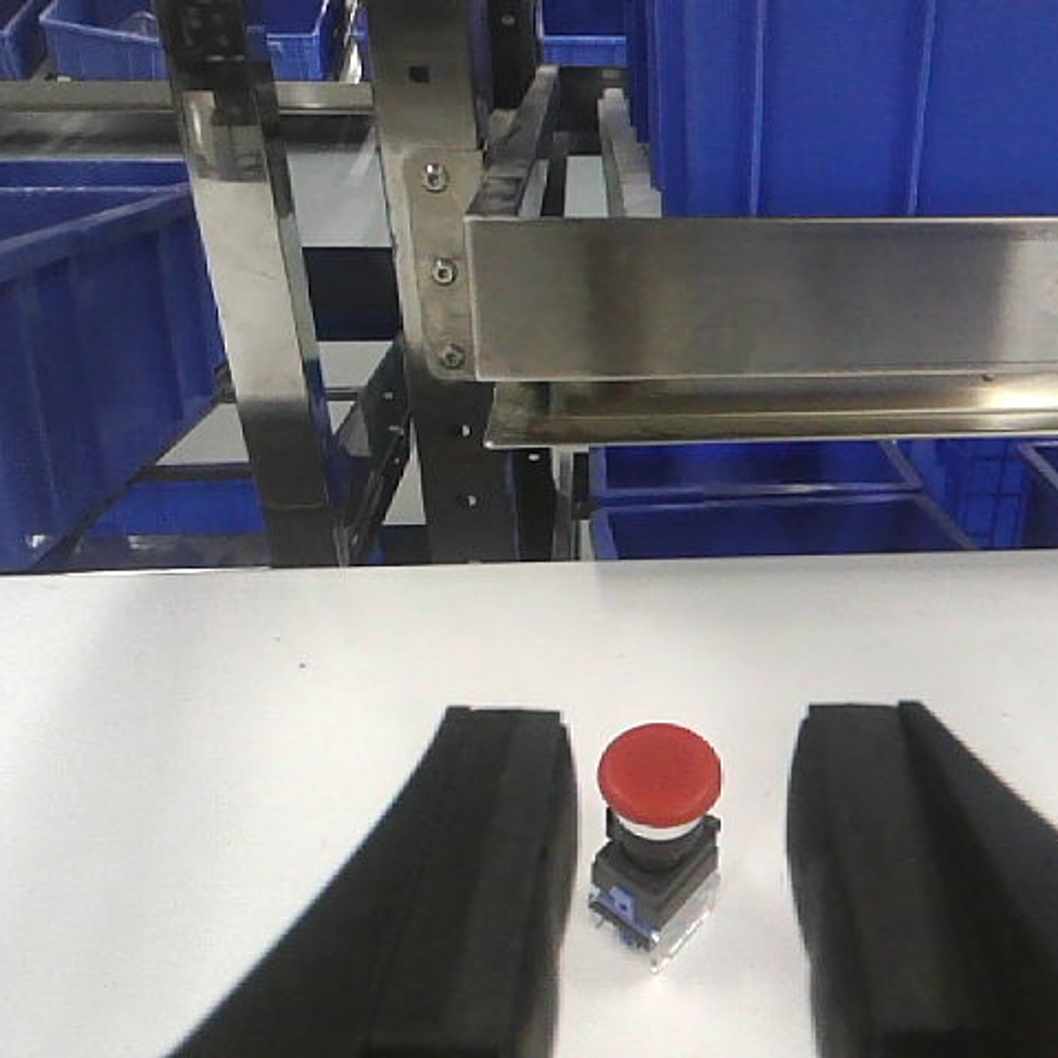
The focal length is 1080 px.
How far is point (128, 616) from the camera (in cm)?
49.2
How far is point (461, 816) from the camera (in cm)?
9.1
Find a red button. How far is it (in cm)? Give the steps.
Location: (657, 772)
Edges: (598, 775), (721, 775)
Apparent size = 721 - 598 = 123 px
Real size ~ 3.7 cm
Depth = focal length * real size / apparent size = 1080 * 3.7 / 123 = 32.5 cm
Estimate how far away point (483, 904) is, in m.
0.081
